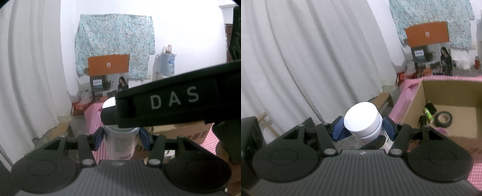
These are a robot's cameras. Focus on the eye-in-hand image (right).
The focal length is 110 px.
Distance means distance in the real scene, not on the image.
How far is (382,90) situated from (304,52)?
3.856ft

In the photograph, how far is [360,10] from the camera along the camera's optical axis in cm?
121.8

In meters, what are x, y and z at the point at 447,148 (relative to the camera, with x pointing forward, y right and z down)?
(0.049, 0.053, 0.035)

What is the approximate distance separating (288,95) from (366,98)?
0.977 m

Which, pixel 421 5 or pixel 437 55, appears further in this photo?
pixel 421 5

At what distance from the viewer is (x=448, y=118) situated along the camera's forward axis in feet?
1.006

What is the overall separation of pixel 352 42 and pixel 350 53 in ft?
0.547

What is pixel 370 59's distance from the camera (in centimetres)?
148.8

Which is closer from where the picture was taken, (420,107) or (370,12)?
(420,107)

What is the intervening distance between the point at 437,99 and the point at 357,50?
1.179m

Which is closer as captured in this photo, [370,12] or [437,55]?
[437,55]

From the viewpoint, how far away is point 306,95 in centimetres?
98.5

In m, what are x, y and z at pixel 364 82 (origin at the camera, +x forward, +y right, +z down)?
(1.465, 0.013, -0.131)

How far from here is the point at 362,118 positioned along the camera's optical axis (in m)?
0.120

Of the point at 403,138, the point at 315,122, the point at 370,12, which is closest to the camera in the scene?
the point at 403,138

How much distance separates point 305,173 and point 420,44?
1.245m

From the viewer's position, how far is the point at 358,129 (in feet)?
0.368

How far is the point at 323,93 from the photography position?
1127 mm

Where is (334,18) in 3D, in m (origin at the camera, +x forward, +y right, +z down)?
(1.080, -0.335, -0.867)

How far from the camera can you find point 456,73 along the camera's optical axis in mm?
1194

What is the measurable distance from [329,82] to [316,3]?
949mm

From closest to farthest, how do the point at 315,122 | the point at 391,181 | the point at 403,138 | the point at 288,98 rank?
the point at 391,181 → the point at 403,138 → the point at 288,98 → the point at 315,122

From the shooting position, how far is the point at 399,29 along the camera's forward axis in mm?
1624
